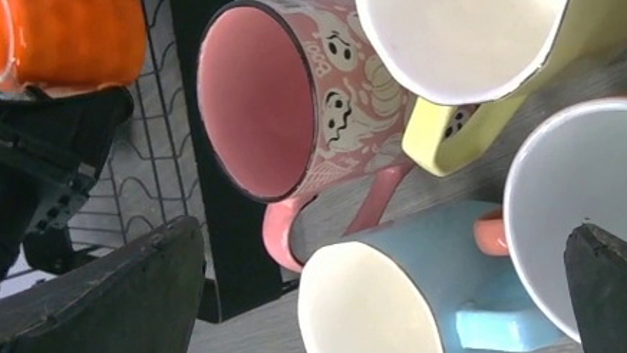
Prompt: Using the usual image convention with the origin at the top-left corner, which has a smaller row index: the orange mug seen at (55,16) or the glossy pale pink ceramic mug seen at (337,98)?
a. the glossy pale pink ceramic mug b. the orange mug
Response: b

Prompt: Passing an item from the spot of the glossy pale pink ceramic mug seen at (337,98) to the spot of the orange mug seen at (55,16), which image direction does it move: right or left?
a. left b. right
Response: a

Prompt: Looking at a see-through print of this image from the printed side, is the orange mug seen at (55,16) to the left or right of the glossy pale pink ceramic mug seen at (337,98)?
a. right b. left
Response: b

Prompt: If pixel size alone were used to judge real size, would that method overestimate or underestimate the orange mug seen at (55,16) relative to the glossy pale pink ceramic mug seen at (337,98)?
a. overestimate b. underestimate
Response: b

